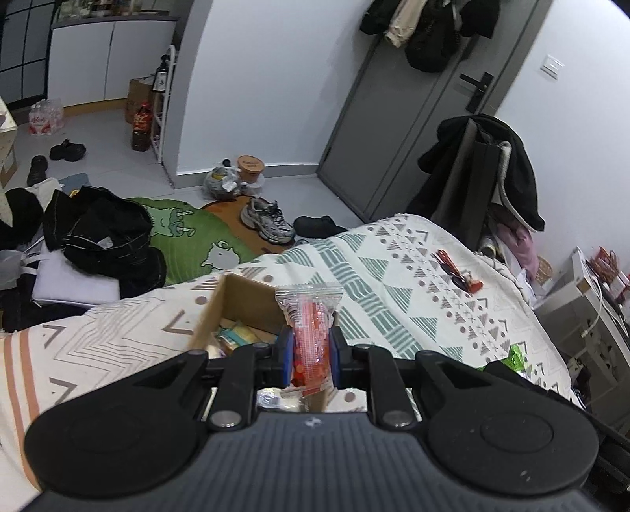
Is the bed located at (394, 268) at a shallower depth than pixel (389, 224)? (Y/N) Y
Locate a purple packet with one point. I can't spot any purple packet.
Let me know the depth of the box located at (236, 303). Around 14.9 inches
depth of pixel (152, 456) Around 1.7 inches
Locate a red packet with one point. (311, 335)
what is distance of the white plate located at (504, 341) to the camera I can't see the white plate here.
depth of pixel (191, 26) Around 32.5 inches
